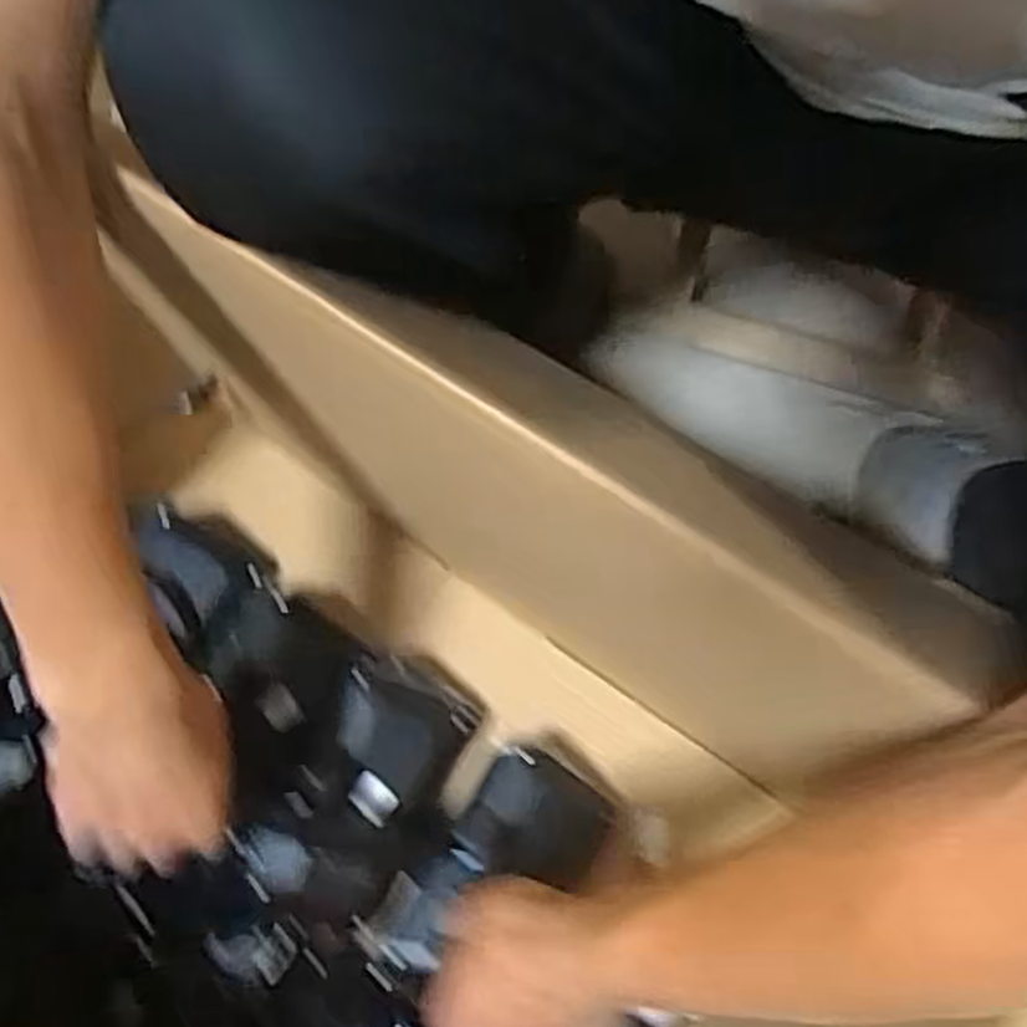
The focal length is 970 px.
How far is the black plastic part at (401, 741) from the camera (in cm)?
65.3
